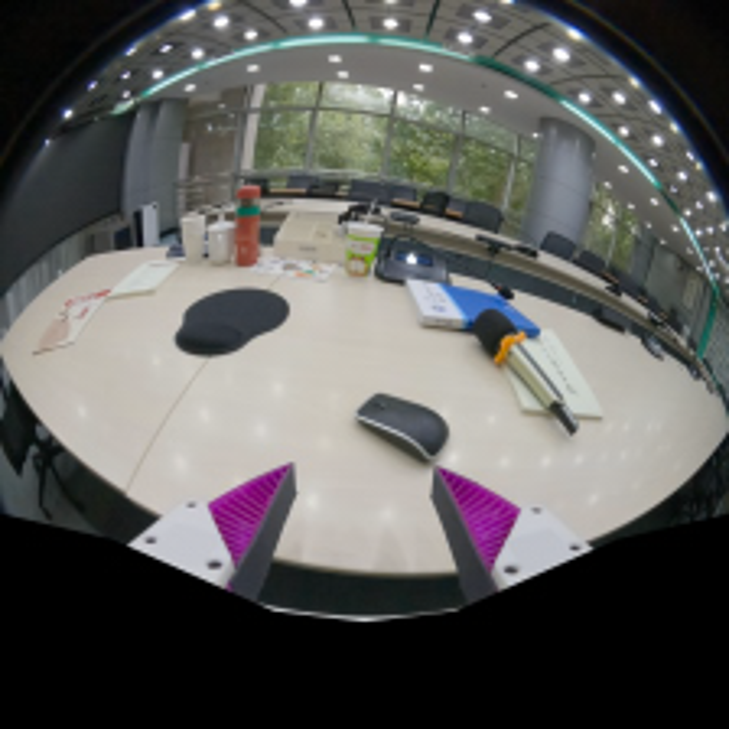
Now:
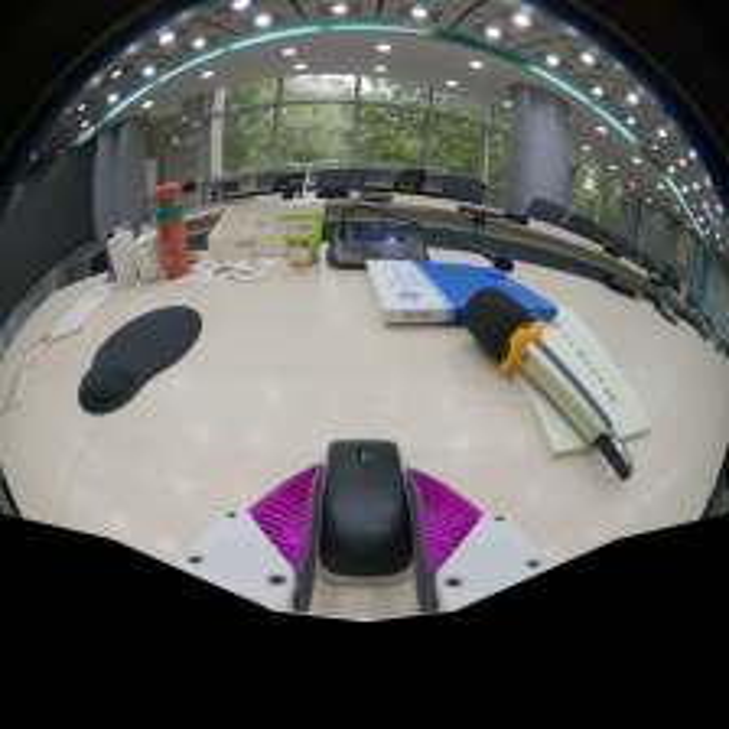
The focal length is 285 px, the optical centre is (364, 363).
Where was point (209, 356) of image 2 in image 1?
[303, 328]
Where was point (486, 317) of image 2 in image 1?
[487, 327]
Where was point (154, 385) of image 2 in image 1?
[260, 341]
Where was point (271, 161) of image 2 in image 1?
[301, 162]
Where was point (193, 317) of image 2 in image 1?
[278, 299]
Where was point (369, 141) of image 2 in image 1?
[396, 154]
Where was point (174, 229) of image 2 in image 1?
[252, 225]
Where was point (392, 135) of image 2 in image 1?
[419, 150]
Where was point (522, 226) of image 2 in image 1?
[532, 258]
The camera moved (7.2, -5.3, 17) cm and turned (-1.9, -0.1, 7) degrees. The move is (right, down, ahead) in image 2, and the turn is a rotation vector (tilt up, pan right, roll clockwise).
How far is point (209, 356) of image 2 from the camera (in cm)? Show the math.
Match in image 1: (303, 328)
Lens distortion: too large to triangulate
Depth ≈ 30.3 cm
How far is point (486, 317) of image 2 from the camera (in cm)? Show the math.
Match in image 1: (487, 327)
Lens distortion: too large to triangulate
Depth ≈ 29.1 cm
